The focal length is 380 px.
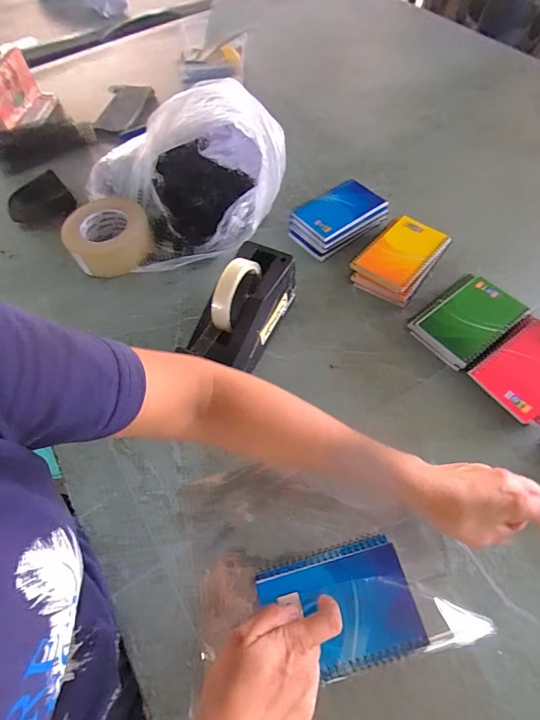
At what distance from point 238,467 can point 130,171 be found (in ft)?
1.839

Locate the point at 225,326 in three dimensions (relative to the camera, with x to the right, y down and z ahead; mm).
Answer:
(-55, -41, 472)

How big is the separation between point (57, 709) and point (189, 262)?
1.726ft

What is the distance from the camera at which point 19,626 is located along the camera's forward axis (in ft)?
0.700

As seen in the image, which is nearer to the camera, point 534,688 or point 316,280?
point 534,688

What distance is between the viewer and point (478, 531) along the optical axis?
309 mm

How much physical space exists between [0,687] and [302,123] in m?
1.000

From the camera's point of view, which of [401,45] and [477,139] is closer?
[477,139]

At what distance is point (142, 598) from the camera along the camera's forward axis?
400 millimetres

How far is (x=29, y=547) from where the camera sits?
228mm

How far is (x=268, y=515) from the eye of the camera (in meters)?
0.434

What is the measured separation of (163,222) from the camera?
2.202ft

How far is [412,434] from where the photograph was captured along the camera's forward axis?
47.4 centimetres

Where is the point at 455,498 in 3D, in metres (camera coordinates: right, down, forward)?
(0.147, 0.110, 0.305)

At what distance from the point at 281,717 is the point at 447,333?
0.435 m

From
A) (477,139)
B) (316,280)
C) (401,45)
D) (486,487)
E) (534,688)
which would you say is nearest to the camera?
(486,487)

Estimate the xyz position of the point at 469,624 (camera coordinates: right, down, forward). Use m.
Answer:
(0.163, 0.216, 0.314)

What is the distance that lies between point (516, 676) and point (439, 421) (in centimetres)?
24.9

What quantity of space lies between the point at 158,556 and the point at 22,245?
0.621 m

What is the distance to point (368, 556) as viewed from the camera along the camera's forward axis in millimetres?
351

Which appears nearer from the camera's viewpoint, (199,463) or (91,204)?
(199,463)

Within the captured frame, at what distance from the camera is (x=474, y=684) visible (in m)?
0.349

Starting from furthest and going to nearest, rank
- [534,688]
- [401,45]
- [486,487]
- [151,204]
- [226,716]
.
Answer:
[401,45] > [151,204] > [534,688] > [486,487] > [226,716]
